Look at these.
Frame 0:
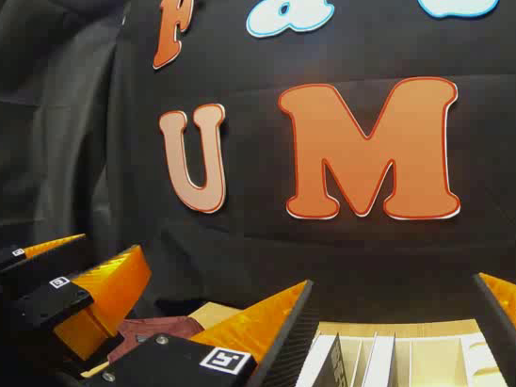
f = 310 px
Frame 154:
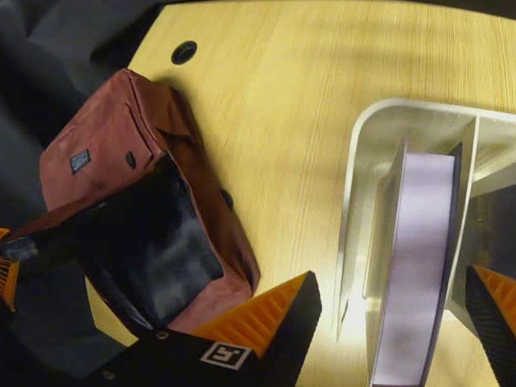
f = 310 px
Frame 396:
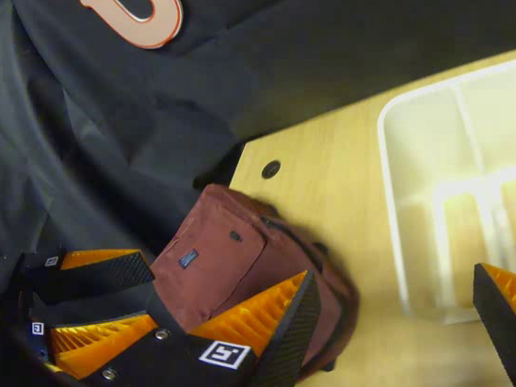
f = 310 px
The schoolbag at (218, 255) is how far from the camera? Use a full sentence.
The schoolbag at (218, 255) lies at roughly 48.6 cm from the camera.
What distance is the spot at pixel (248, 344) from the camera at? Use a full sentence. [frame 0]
The camera depth at the spot at pixel (248, 344) is 10.1 cm.
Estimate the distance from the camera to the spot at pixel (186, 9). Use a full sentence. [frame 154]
The spot at pixel (186, 9) has a depth from the camera of 46.4 cm.
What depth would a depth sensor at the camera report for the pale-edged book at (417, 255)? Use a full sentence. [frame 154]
The z-distance from the camera to the pale-edged book at (417, 255) is 13.5 cm.
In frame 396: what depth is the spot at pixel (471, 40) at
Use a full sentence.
The photo places the spot at pixel (471, 40) at a depth of 39.0 cm.
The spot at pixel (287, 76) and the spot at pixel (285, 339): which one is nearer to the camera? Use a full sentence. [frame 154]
Between the spot at pixel (285, 339) and the spot at pixel (287, 76), the nearer to the camera turns out to be the spot at pixel (285, 339).
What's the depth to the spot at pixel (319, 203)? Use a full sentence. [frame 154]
The range from the camera to the spot at pixel (319, 203) is 34.5 cm.
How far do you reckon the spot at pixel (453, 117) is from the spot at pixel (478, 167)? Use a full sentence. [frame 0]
The real-world distance between the spot at pixel (453, 117) and the spot at pixel (478, 167) is approximately 13.7 cm.
